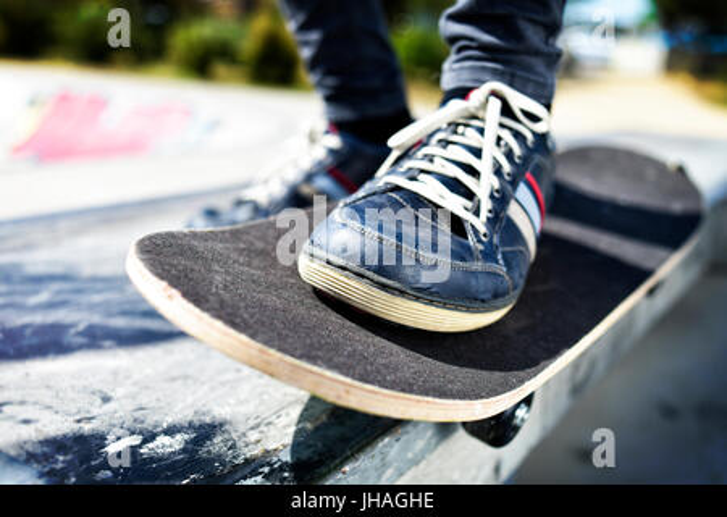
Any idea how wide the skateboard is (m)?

0.17m

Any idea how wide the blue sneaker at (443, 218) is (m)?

0.12m

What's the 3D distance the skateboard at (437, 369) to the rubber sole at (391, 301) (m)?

Estimated: 0.05m.

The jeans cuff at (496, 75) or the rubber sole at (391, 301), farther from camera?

The jeans cuff is deeper.

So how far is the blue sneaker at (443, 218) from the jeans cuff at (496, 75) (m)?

Somewhere around 0.13m.

